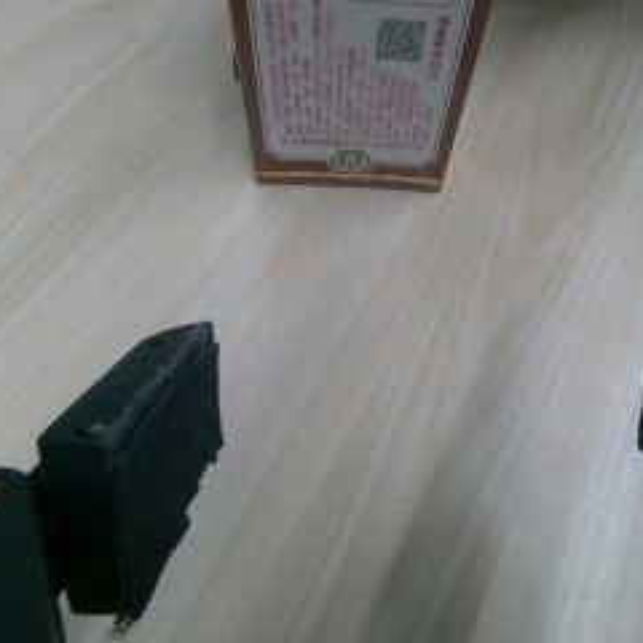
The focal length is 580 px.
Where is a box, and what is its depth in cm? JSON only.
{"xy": [354, 65], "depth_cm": 14.8}
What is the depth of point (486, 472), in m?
0.14
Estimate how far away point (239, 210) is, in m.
0.18
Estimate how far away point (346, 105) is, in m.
0.16
